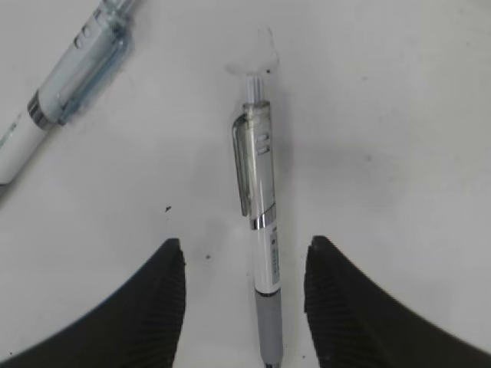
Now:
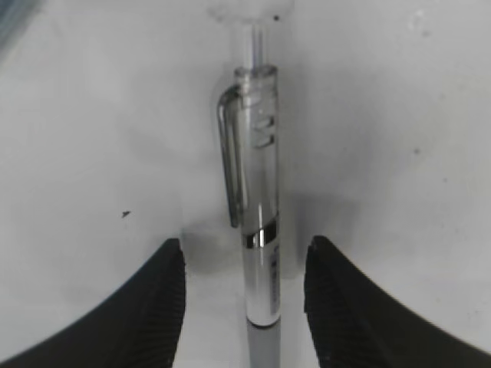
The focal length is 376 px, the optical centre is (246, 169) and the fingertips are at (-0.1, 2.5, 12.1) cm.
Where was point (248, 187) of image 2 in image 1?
[253, 184]
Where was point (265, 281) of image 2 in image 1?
[266, 255]
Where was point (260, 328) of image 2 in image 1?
[264, 296]
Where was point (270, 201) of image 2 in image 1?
[268, 193]
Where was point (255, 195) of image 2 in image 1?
[258, 188]
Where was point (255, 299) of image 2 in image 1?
[260, 271]
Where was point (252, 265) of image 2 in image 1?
[257, 243]
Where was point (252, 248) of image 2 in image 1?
[257, 229]
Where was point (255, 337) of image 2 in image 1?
[261, 304]
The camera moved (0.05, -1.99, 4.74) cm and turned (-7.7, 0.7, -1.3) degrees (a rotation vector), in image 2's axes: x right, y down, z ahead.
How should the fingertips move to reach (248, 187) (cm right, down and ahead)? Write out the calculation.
Match in image 1: (253, 184)
Lens distortion: small
Without the rotation = (253, 184) rotated by (7.7, -0.7, 1.3) degrees = (249, 133)
Shift in y = 133 − 187 = -54 px
Pixels from centre = 133 − 169 = -36 px
Depth = (focal length × move down − pixels from centre × move ahead) ÷ shift = (376 × (-1.99) − (-36) × 4.74) ÷ (-54) = (-748.24 − (-170.64)) ÷ (-54) = -577.6 ÷ (-54) = 10.7 cm
Right of the camera = (x − centre x) × depth ÷ focal length = (248 − 246) × 10.7 ÷ 376 = 0.1 cm
Down from the camera = (y − centre y) × depth ÷ focal length = (187 − 169) × 10.7 ÷ 376 = 0.5 cm
From the fingertips = (right, down, depth) − fingertips = (0.1, 0.5, 10.7) − (-0.1, 2.5, 12.1) = (0.2, -2.0, -1.4) cm
Between the fingers? no
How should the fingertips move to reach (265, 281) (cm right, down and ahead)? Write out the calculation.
Match in image 1: (266, 255)
Lens distortion: small
Without the rotation = (266, 255) rotated by (7.7, -0.7, 1.3) degrees = (260, 203)
Shift in y = 203 − 281 = -78 px
Pixels from centre = 203 − 169 = 34 px
Depth = (focal length × move down − pixels from centre × move ahead) ÷ shift = (376 × (-1.99) − 34 × 4.74) ÷ (-78) = (-748.24 − 161.16) ÷ (-78) = -909.4 ÷ (-78) = 11.7 cm
Right of the camera = (x − centre x) × depth ÷ focal length = (265 − 246) × 11.7 ÷ 376 = 0.6 cm
Down from the camera = (y − centre y) × depth ÷ focal length = (281 − 169) × 11.7 ÷ 376 = 3.5 cm
From the fingertips = (right, down, depth) − fingertips = (0.6, 3.5, 11.7) − (-0.1, 2.5, 12.1) = (0.7, 1.0, -0.4) cm
Between the fingers? yes
